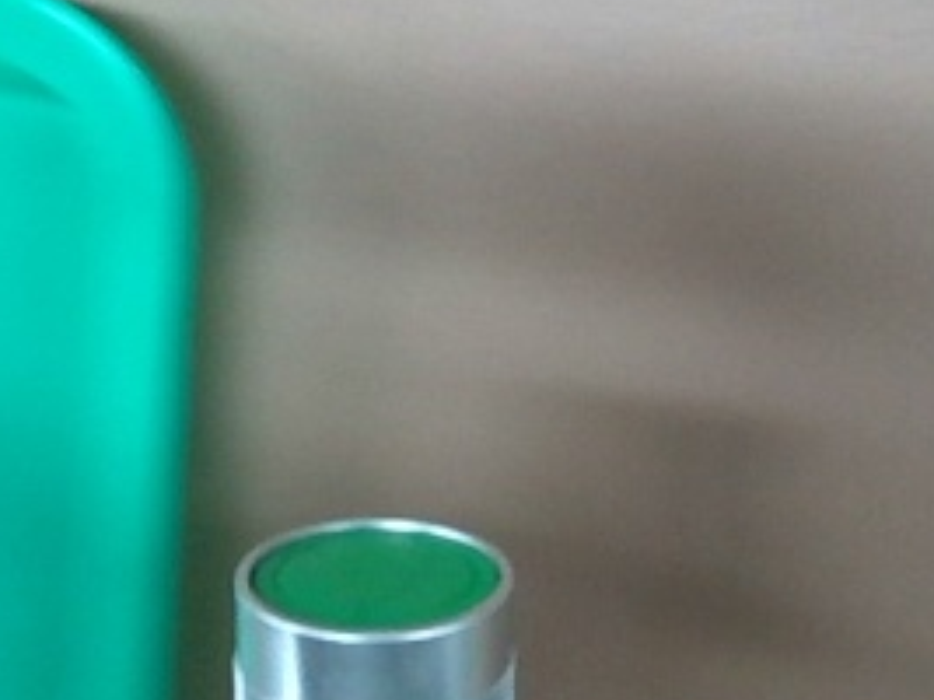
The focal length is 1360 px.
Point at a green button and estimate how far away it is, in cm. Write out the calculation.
Pixel: (369, 575)
Opposite edges: (253, 579), (501, 579)
Span in pixels = 501 − 253 = 248 px
Physical span ≈ 2.6 cm
Distance = focal length × physical span / span in pixels = 1360 × 2.6 / 248 = 14.3 cm
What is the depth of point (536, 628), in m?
0.293
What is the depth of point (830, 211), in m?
0.255
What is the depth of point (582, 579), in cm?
28.8
